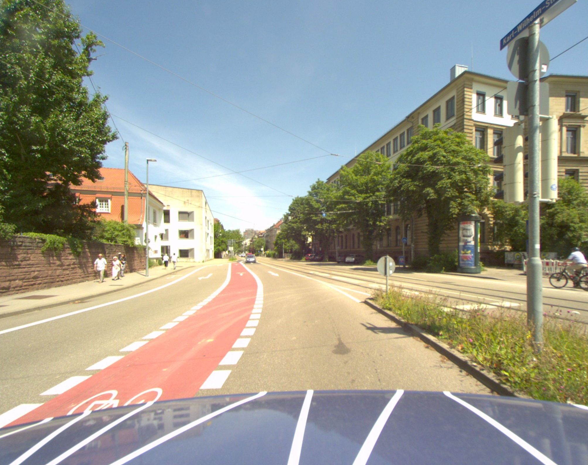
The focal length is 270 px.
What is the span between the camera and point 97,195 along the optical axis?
28249 millimetres

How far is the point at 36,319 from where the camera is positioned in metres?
8.20

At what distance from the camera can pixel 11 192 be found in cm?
1446

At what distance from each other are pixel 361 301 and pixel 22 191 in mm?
17554

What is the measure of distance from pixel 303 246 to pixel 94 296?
54.5 metres

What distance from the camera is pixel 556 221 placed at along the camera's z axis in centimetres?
1932

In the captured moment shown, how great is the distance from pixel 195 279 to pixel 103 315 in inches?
429

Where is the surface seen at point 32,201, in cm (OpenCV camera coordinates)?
(-1305, -149, 1456)

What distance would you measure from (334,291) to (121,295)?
9.90 m

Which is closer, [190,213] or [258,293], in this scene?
[258,293]

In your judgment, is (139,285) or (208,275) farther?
(208,275)

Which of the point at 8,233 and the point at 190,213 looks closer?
the point at 8,233

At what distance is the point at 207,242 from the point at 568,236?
52291 millimetres

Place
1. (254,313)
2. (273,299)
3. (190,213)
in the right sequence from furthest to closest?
(190,213) → (273,299) → (254,313)

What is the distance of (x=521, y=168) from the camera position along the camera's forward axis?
3.50m

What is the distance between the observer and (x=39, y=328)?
706cm

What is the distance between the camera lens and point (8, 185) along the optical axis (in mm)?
13179

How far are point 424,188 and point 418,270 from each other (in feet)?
24.4

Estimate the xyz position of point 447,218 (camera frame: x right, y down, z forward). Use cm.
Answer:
(1241, -114, 2075)

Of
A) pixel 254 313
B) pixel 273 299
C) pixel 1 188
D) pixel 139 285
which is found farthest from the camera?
pixel 139 285

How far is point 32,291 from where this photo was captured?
12105mm

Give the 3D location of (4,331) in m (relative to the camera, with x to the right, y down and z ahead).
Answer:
(-7.16, 2.48, 6.93)

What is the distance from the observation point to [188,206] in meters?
51.6
